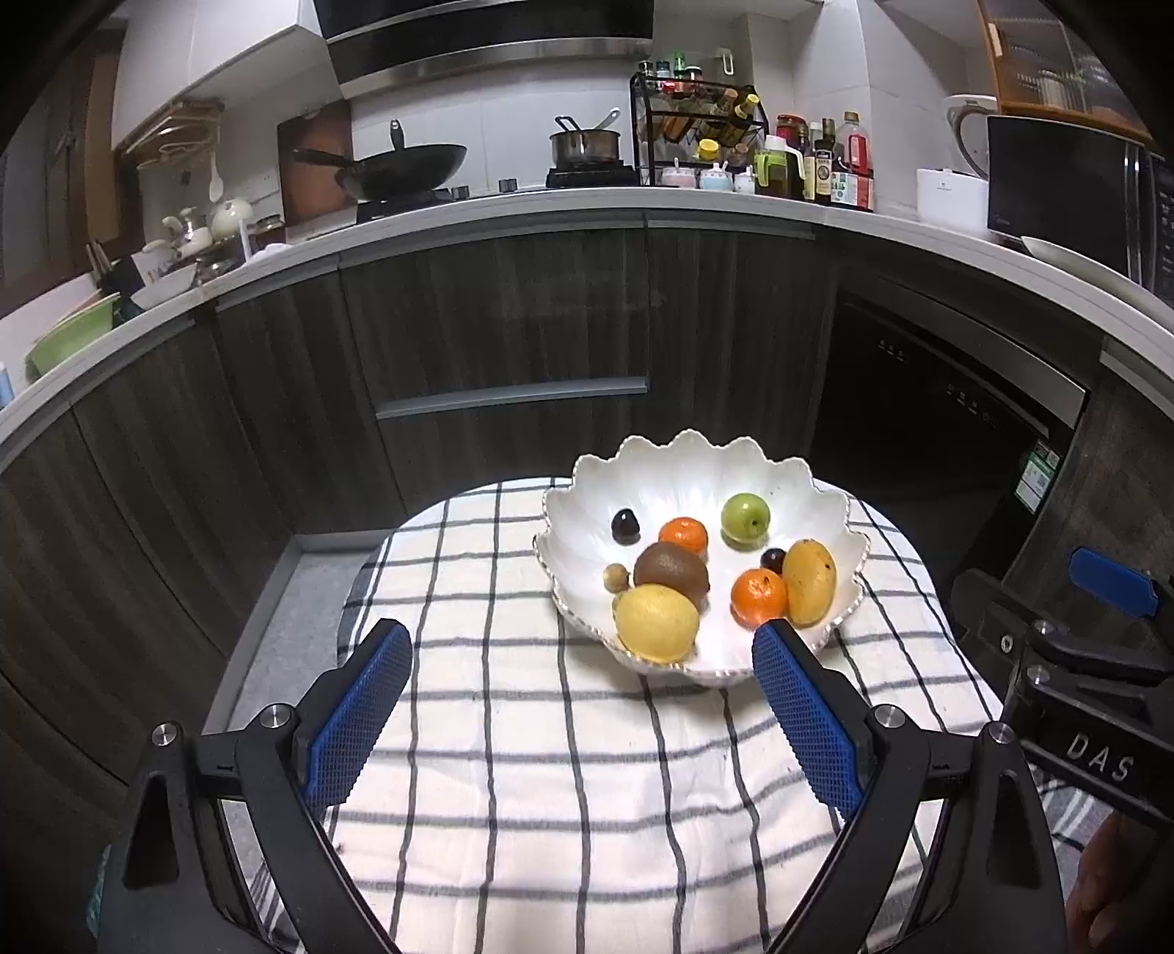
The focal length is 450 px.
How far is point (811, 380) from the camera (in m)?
0.91
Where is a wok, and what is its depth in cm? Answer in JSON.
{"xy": [393, 173], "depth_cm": 73.6}
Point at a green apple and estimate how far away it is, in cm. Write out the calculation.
Position in the image: (743, 514)
Edge pixels: (745, 492), (745, 548)
Size in pixels = 548 − 492 = 56 px
True size ≈ 5.3 cm
Distance = focal length × true size / size in pixels = 450 × 5.3 / 56 = 42.6 cm
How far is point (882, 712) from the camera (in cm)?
6.6
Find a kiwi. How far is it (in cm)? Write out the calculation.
Position in the image: (666, 564)
Edge pixels: (637, 558), (708, 584)
Size in pixels = √((708 − 637)² + (584 − 558)²) = 76 px
True size ≈ 6.1 cm
Distance = focal length × true size / size in pixels = 450 × 6.1 / 76 = 36.1 cm
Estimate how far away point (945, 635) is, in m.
0.31
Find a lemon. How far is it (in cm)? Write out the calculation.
Position in the image: (658, 624)
Edge pixels: (613, 608), (695, 636)
Size in pixels = √((695 − 613)² + (636 − 608)²) = 87 px
True size ≈ 6.2 cm
Distance = focal length × true size / size in pixels = 450 × 6.2 / 87 = 32.1 cm
